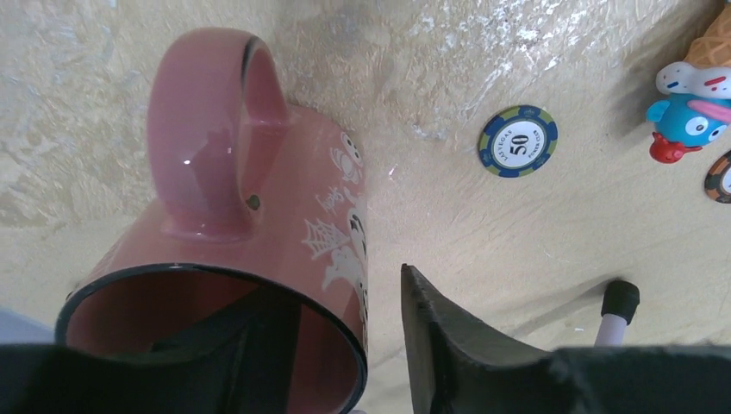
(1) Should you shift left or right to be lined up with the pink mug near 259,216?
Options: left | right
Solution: left
